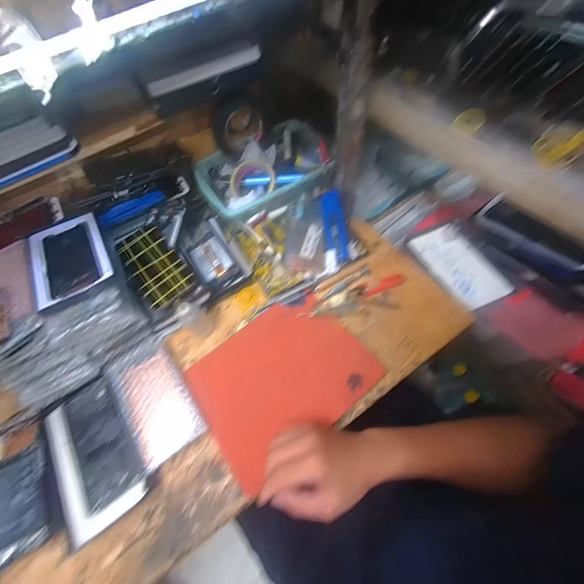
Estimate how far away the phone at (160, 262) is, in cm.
44.6
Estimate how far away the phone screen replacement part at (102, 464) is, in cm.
38.1
